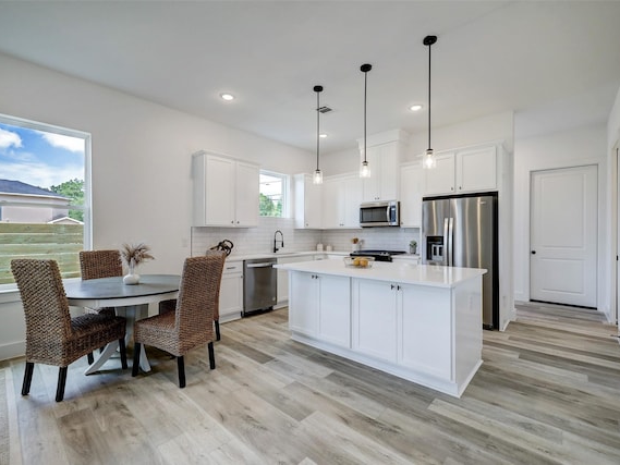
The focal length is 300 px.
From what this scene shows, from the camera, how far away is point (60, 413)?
2099mm

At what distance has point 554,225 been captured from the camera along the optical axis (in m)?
5.19

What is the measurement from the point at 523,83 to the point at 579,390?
10.3 feet

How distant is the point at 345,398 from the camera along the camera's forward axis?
230cm

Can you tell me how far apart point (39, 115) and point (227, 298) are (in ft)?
9.75

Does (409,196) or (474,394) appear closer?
(474,394)

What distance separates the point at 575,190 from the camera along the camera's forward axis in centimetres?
502

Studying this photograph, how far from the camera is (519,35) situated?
8.57 feet

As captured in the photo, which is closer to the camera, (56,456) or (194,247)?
(56,456)

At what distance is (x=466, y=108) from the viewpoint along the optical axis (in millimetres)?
4112

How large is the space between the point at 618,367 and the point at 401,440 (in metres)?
2.49

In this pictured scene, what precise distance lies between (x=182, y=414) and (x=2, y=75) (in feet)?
11.9

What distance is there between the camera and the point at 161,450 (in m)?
1.75

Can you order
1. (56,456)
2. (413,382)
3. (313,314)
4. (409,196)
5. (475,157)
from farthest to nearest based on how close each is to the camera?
1. (409,196)
2. (475,157)
3. (313,314)
4. (413,382)
5. (56,456)

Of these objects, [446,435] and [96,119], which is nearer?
[446,435]

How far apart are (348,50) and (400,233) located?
3.26 meters

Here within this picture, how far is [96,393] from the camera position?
2.35m

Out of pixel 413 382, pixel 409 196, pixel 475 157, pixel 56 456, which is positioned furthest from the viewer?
pixel 409 196

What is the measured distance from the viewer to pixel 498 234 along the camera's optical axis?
3.89 meters

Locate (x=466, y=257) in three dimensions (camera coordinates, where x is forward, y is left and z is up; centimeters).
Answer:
(403, -210, -34)

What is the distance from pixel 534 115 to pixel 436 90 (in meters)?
1.88

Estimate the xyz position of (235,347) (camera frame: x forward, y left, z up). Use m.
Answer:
(3.31, 0.82, -1.27)

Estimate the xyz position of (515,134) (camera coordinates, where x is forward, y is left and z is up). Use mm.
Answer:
(5209, -3555, 1692)
